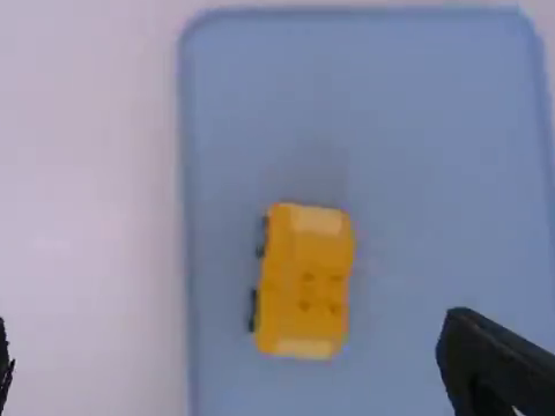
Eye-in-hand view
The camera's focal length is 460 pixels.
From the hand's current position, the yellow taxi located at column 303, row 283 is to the right.
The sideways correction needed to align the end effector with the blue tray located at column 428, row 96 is 15 cm right.
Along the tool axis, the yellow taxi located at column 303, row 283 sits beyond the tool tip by 14 cm.
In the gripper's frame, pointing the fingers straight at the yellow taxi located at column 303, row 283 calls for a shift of 5 cm right and 10 cm down.
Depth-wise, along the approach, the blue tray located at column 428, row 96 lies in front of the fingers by 26 cm.
